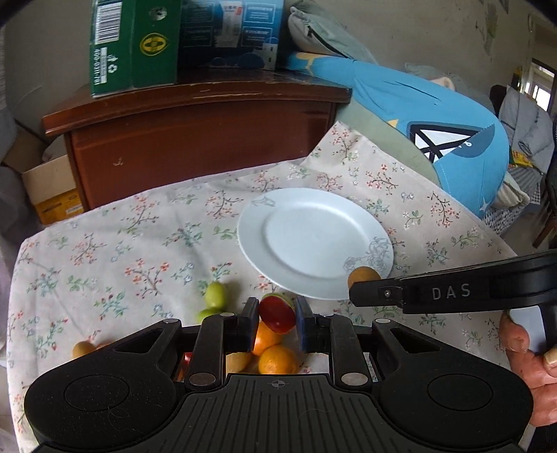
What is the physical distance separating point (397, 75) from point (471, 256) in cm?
30.4

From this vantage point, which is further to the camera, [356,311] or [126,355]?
[356,311]

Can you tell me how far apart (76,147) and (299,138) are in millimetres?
366

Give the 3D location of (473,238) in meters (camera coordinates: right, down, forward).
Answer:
(0.281, -0.004, 0.298)

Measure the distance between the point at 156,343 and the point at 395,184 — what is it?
40.0 centimetres

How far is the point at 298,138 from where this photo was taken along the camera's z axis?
0.443 m

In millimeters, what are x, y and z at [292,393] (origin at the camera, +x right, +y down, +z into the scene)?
(3, 37, 56)

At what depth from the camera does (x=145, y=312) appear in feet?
0.751

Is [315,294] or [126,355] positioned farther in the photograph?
[315,294]

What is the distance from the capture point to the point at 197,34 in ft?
1.369

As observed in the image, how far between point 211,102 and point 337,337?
1.128 feet

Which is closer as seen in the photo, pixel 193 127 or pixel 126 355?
pixel 126 355

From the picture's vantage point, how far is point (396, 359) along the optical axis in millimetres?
67

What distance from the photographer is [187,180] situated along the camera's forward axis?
1.251 feet

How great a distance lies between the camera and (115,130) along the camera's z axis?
0.268 metres

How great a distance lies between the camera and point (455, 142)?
0.280 m

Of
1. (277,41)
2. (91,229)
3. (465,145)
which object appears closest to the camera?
(465,145)

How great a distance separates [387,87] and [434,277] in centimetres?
37.5

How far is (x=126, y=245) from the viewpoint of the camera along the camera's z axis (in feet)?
0.943

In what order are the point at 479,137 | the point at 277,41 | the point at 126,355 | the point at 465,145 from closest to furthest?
the point at 126,355
the point at 479,137
the point at 465,145
the point at 277,41

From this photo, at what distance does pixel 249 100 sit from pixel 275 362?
1.130ft

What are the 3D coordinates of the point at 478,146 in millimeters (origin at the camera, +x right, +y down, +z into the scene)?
(264, -125, 253)

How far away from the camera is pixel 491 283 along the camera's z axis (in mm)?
79
